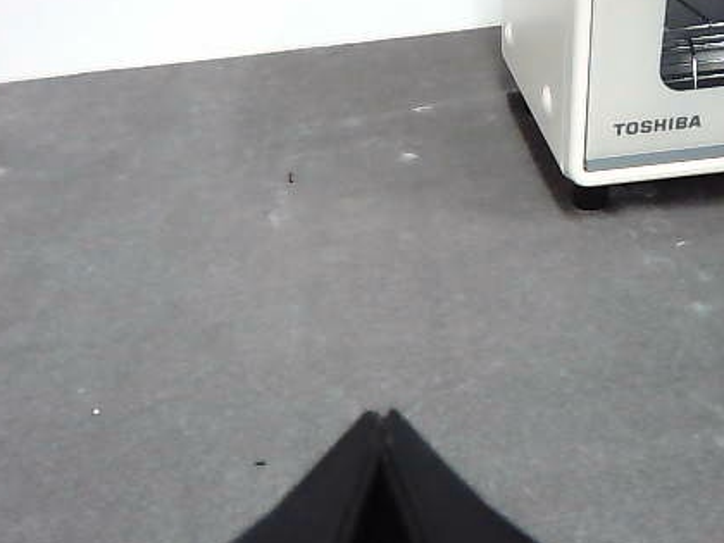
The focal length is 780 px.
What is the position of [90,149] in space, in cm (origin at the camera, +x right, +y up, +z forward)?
(-19.2, 8.7, 56.2)

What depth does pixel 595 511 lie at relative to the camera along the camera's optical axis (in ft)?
0.834

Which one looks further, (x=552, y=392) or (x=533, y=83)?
(x=533, y=83)

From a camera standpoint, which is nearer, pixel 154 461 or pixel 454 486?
pixel 454 486

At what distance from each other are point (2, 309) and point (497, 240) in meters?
0.252

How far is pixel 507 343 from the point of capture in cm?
33.1

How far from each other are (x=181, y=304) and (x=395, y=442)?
0.928 ft

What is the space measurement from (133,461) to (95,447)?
19 millimetres

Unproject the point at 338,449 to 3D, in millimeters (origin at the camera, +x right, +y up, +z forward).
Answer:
(-3, -26, 114)

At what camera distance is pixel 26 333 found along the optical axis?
0.377 meters

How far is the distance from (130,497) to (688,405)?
207mm

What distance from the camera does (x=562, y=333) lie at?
1.092 ft

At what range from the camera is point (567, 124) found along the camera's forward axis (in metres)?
0.379

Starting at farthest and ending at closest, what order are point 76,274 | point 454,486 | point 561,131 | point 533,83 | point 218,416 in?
point 533,83, point 76,274, point 561,131, point 218,416, point 454,486

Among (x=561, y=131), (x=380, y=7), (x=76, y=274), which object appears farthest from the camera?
(x=380, y=7)

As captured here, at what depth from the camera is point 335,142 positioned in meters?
0.528

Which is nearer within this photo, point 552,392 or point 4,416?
point 552,392

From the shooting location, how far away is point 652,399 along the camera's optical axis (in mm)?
295

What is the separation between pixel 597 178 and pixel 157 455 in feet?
0.794

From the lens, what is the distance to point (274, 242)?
425 millimetres

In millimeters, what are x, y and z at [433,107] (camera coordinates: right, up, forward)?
(51, 117, 560)

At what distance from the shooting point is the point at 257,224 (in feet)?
1.449

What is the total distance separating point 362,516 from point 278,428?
20.9 cm
